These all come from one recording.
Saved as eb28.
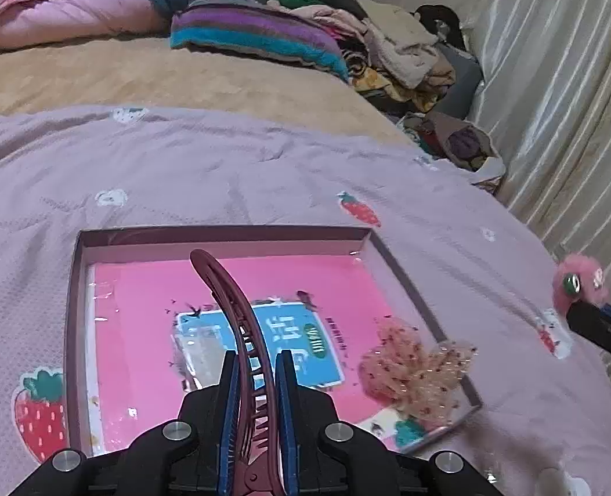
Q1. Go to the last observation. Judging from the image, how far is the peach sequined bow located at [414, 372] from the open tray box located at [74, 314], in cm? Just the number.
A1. 26.4

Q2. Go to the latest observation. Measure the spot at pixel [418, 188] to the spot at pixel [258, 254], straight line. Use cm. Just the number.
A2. 38.1

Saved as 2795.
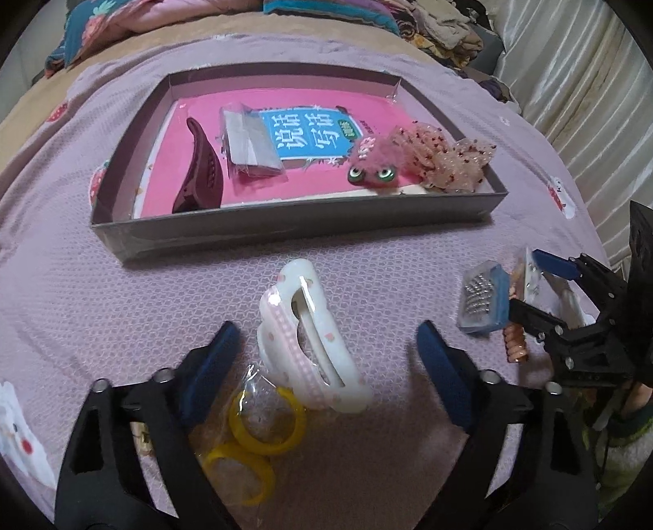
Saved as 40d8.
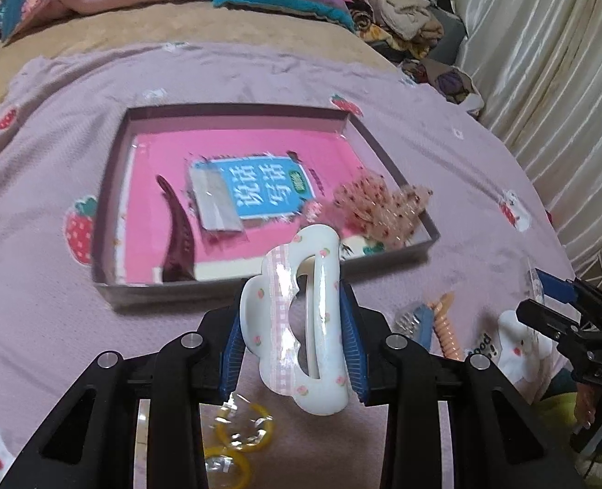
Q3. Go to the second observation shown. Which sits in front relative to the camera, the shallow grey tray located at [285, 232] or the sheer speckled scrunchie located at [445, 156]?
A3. shallow grey tray

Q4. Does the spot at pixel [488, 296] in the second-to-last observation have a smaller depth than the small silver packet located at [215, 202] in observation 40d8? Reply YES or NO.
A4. YES

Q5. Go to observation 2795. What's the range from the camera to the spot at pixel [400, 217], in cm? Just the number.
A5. 15.8

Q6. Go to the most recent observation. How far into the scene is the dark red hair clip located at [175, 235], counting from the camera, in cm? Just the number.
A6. 19.8

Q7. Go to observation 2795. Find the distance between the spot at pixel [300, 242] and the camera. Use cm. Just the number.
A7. 15.1

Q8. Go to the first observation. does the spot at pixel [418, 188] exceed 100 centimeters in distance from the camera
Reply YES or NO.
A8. NO

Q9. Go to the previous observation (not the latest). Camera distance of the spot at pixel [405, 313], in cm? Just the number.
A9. 14.5

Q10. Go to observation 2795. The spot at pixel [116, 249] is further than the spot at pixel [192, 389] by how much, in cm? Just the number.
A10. 4.2

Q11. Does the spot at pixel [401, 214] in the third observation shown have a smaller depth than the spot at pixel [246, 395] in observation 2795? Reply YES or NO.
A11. NO

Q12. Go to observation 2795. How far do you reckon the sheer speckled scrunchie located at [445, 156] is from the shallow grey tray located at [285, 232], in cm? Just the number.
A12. 14.2

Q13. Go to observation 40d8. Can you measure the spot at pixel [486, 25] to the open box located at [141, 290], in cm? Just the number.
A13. 209.3

